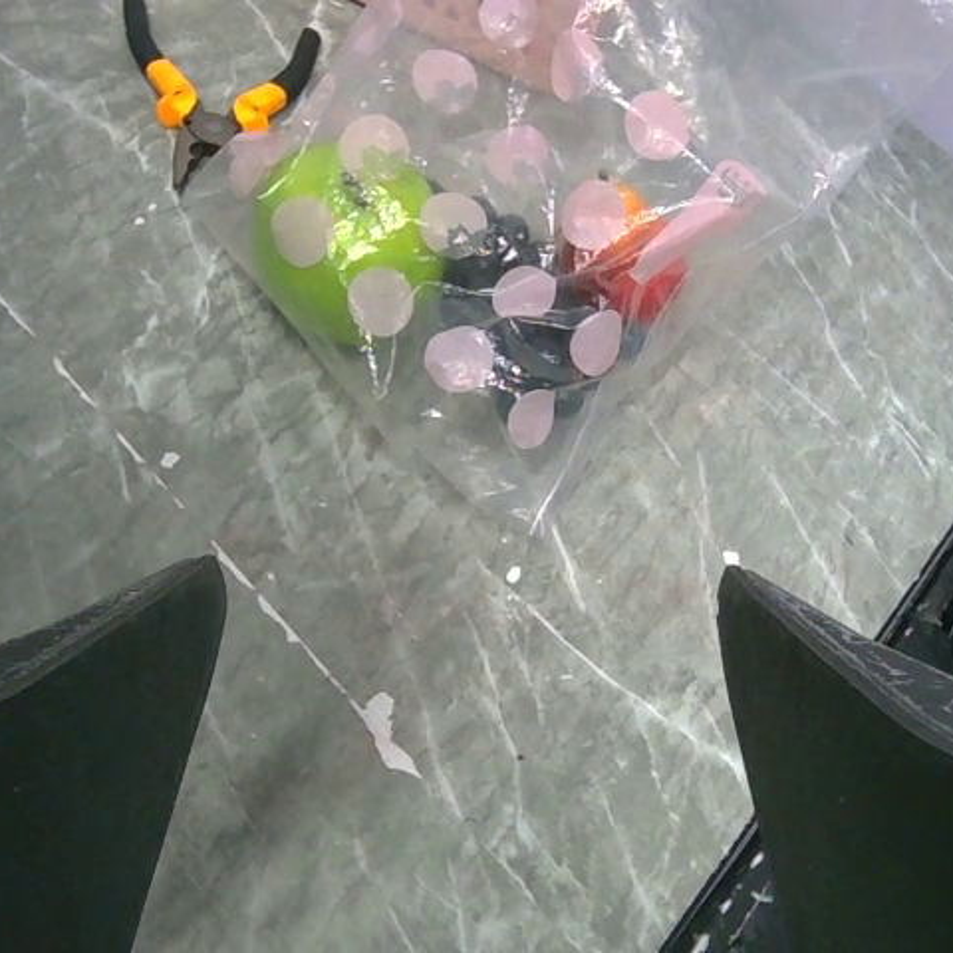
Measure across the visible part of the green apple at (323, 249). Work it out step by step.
Real size ~ 7.4 cm
Opposite edges: (268, 293), (420, 174)
Size in pixels = sqrt((420 - 268)**2 + (293 - 174)**2) = 193 px
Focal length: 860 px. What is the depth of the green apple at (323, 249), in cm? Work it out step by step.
Distance from the camera = focal length * real size / size in pixels = 860 * 7.4 / 193 = 33.0 cm
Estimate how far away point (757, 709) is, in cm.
12.5
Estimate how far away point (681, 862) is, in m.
0.318
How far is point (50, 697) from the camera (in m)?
0.093
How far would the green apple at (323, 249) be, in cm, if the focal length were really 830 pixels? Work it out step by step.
Distance from the camera = focal length * real size / size in pixels = 830 * 7.4 / 193 = 31.8 cm
